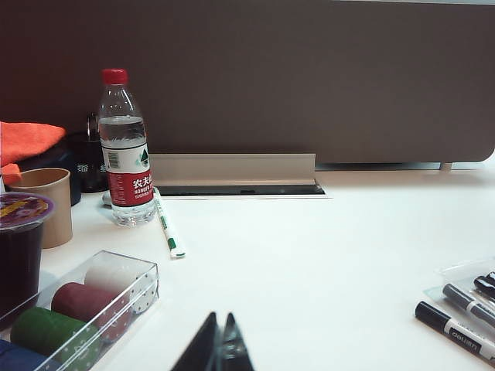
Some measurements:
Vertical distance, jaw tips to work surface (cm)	18.5
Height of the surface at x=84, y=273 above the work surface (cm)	3.4
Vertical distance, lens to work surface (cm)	25.4
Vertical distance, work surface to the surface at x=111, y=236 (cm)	0.0
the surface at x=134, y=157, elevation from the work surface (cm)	11.2
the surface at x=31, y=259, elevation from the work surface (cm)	6.9
